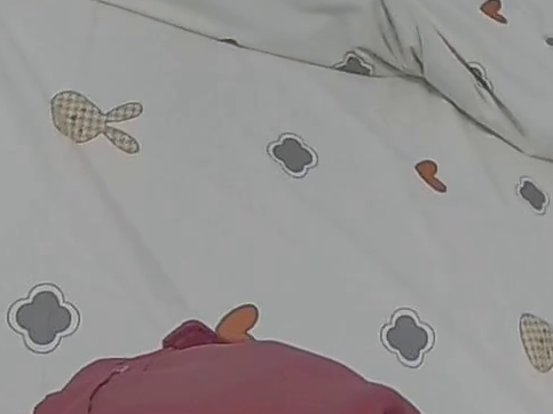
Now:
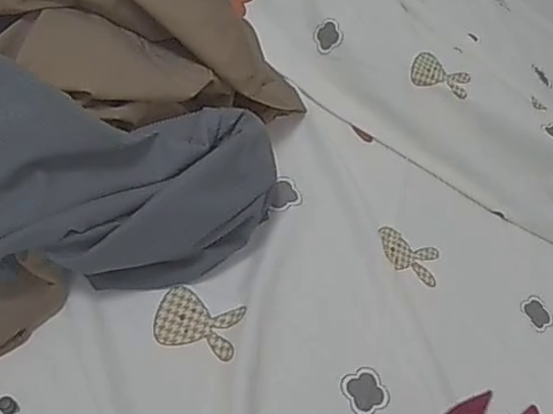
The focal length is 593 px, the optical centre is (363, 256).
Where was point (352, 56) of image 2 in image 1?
out of view
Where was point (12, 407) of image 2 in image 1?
out of view
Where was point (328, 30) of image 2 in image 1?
out of view
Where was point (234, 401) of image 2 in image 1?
out of view
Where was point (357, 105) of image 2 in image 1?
out of view
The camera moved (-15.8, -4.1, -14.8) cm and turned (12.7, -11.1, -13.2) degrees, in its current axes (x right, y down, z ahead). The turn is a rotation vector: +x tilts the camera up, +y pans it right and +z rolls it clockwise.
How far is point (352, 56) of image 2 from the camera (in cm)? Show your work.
Match in image 1: out of view, so can't triangulate
Depth ≈ 76.6 cm
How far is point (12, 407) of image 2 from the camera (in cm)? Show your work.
Match in image 1: out of view, so can't triangulate
Depth ≈ 40.3 cm
